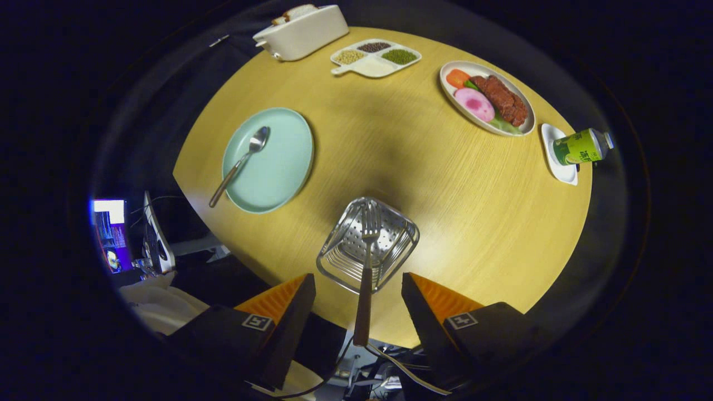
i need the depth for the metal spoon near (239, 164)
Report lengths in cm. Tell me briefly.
About 26.8cm.
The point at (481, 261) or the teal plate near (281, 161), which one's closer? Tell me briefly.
It's the point at (481, 261).
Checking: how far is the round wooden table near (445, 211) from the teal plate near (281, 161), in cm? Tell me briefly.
Straight line: 27.2cm.
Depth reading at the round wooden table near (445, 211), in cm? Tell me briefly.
The camera is 24.3cm from the round wooden table near (445, 211).
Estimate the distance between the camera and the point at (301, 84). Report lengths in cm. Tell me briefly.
About 27.5cm from the camera.
